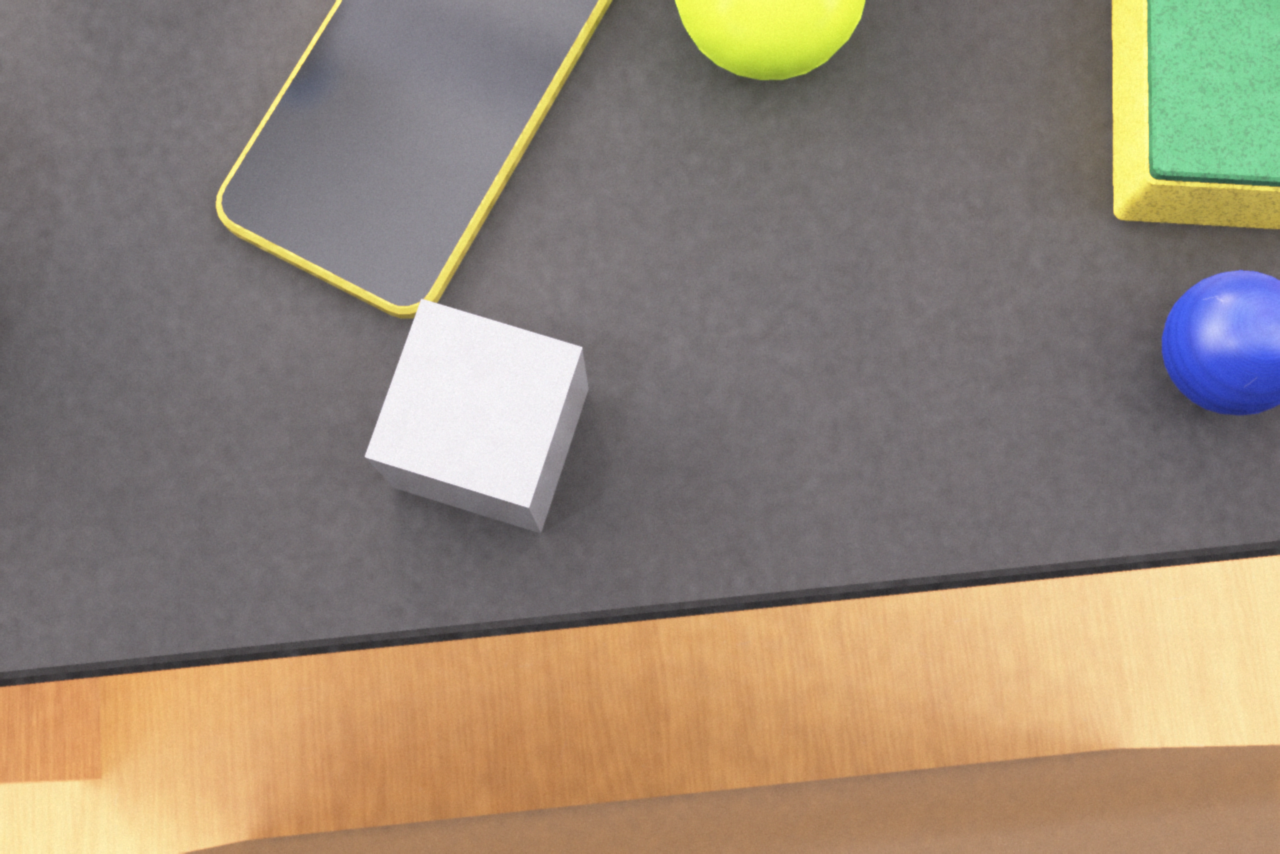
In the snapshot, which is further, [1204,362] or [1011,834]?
[1011,834]

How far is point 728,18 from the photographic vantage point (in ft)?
1.444

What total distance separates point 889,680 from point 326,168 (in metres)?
0.997

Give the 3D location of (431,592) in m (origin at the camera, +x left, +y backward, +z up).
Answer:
(0.063, -0.446, -0.050)

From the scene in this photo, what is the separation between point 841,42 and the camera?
0.455 m

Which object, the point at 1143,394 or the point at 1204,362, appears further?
the point at 1143,394

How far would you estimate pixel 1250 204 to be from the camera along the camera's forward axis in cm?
45.0

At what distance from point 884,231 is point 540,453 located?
141 millimetres

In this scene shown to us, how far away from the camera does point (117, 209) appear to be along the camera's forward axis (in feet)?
1.553

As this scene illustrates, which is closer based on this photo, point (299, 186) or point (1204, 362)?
point (1204, 362)

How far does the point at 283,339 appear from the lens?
1.522ft

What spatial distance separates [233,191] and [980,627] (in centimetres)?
103.5

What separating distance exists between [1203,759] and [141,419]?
0.676 metres

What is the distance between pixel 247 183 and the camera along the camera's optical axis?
46.6 centimetres

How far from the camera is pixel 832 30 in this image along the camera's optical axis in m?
0.445

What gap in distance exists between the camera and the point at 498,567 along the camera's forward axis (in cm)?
44.8

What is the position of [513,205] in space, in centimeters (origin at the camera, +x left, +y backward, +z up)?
(4.0, -47.3, 7.1)
